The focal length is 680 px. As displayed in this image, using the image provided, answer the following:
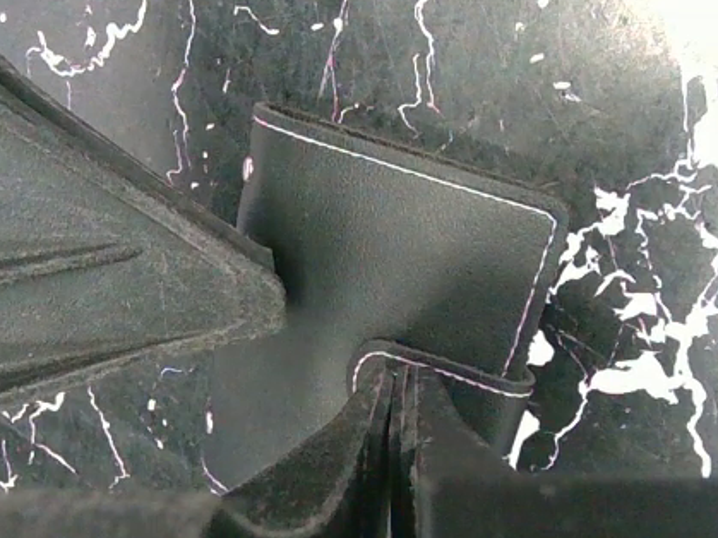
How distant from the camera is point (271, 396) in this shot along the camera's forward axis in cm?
17.5

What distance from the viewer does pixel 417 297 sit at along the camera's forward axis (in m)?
0.148

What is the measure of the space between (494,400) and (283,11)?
4.07 inches

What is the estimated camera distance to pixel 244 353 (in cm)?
17.8

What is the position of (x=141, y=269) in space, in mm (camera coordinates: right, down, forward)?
(-42, 0, 137)

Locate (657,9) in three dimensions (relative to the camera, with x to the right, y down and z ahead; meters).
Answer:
(0.059, -0.051, 0.129)

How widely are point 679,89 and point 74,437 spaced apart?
0.692ft

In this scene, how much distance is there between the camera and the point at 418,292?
14.8 centimetres

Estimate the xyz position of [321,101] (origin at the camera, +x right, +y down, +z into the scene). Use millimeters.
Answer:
(-9, -40, 166)

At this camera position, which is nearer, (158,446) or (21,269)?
(21,269)

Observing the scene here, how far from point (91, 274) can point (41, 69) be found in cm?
9.7

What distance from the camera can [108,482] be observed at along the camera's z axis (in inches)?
9.11

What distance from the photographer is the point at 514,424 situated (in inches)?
5.92

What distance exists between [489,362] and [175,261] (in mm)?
68

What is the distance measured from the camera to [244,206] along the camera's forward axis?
0.171m

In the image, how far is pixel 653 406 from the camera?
146 mm

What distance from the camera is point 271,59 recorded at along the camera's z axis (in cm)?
16.9

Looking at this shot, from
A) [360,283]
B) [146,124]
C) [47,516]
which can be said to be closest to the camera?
[47,516]

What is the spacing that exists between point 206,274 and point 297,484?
2.76 inches

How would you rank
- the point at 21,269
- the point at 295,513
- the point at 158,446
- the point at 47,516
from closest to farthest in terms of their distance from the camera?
the point at 47,516
the point at 295,513
the point at 21,269
the point at 158,446

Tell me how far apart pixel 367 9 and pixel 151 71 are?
0.209 feet

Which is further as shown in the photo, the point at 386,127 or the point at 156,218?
the point at 386,127

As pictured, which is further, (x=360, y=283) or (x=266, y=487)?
(x=360, y=283)
